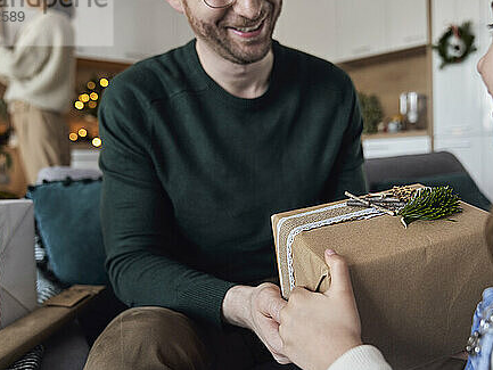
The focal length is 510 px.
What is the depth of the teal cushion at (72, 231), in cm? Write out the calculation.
Endpoints: (68, 179), (68, 285)
Real size ≈ 20.8 cm
Apparent size = 285 - 179 = 106 px
Distance from the camera = focal length * real size / apparent size = 510 * 20.8 / 106 = 100.1 cm
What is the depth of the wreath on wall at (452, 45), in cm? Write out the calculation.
Endpoints: (433, 49), (475, 37)
Real size ≈ 25.7 cm
Apparent size = sqrt((475 - 433)^2 + (49 - 37)^2) = 44 px
Distance from the camera = focal length * real size / apparent size = 510 * 25.7 / 44 = 297.9 cm
